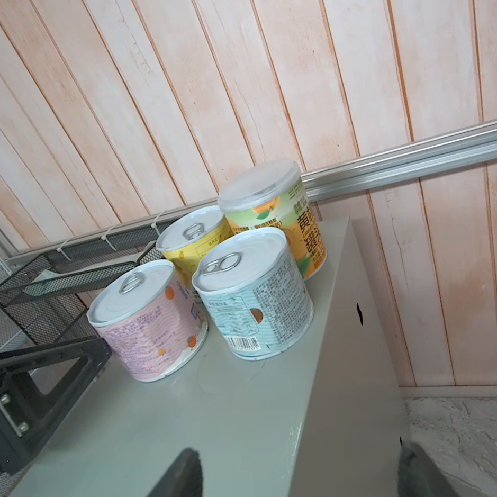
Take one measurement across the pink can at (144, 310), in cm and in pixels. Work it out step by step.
Actual size ≈ 9.1 cm
Edge pixels: (119, 277), (183, 363)
Size in the image = √((183 − 119)² + (363 − 277)²) = 107 px
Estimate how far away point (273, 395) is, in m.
0.229
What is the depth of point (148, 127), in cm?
51.5
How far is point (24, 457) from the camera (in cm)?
22.4
